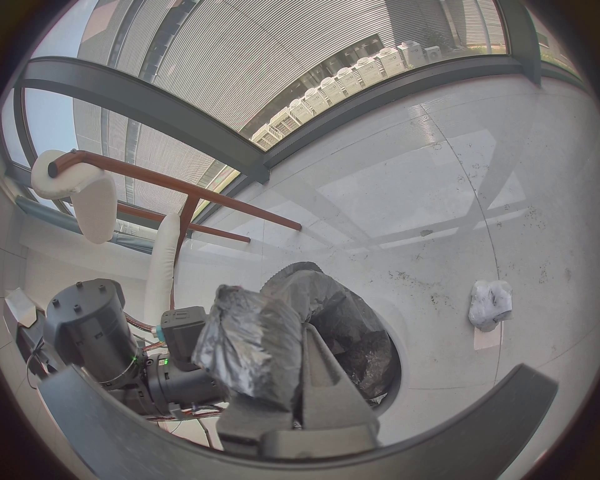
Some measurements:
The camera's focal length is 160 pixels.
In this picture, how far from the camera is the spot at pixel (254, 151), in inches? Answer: roughly 31.2 inches
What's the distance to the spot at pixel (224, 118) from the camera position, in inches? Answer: roughly 24.0 inches
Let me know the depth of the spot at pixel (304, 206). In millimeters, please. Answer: roughly 636 millimeters
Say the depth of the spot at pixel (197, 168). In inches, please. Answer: roughly 34.3 inches
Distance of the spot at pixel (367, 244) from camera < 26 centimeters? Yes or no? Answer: no
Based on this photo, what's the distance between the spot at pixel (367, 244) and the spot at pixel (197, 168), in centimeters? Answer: roughly 105.7 centimeters
